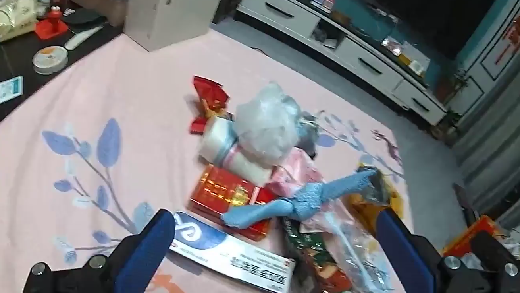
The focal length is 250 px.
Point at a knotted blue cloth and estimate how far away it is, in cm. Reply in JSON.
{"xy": [307, 201], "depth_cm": 24.6}
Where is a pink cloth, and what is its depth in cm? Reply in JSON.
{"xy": [122, 109], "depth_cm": 28.8}
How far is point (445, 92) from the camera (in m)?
1.941
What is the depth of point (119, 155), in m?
0.248
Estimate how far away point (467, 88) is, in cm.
193.0
